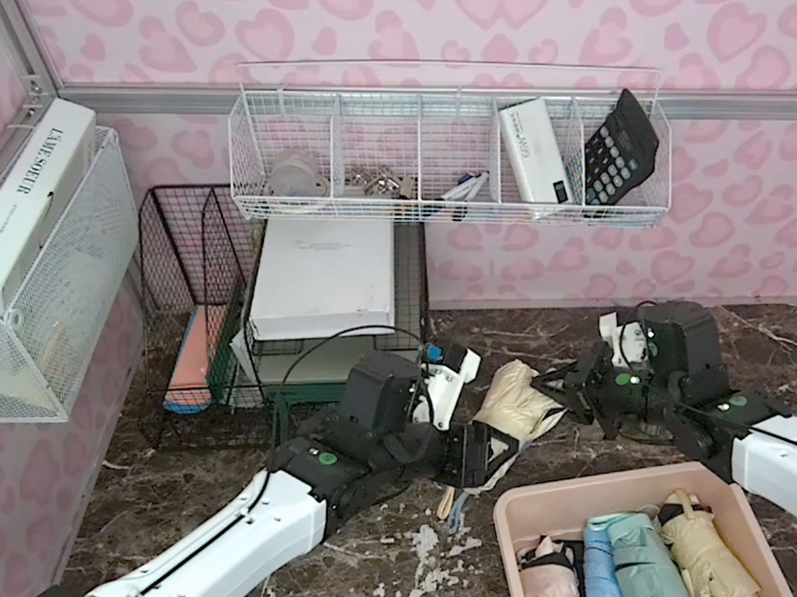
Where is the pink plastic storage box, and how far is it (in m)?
(627, 568), 0.824 m
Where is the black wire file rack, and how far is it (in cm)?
(221, 359), 107.6 cm
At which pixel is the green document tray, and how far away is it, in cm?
(294, 371), 69.6 cm
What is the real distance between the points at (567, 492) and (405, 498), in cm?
25.8
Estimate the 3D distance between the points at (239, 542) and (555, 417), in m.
0.39
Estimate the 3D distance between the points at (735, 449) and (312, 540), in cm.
36.5
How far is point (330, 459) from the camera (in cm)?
61.0
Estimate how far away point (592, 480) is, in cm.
85.2
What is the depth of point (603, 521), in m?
0.90
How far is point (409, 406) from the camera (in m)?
0.66
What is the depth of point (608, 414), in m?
0.76
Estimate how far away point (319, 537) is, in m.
0.58
